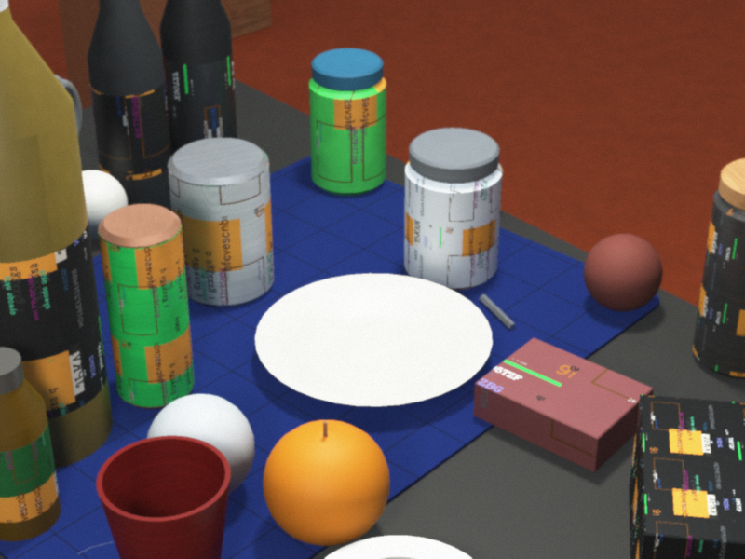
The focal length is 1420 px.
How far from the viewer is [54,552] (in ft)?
2.764

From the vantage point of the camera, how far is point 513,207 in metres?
3.089

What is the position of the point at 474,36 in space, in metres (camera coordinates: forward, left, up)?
(3.926, -0.282, 0.672)

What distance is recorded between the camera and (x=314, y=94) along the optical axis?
1183 millimetres

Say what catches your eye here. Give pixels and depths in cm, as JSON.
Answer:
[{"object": "can", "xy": [147, 305], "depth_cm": 91.4}, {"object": "plate", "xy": [373, 339], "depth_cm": 102.7}]

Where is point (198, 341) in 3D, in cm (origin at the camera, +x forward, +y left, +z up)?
(103.2, 12.6, -4.5)

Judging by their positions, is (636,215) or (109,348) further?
(636,215)

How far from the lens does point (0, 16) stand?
2.569 ft

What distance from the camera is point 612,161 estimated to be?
3.275 m

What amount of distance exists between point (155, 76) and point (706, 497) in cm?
58.1

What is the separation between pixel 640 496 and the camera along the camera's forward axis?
0.798 metres

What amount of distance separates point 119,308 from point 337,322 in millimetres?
187

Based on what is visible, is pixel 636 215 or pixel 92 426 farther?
pixel 636 215

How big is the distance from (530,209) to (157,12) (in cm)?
90.0

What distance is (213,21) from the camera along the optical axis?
3.850ft

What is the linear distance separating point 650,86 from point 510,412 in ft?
9.316

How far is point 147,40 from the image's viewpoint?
3.690ft

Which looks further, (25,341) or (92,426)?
(92,426)
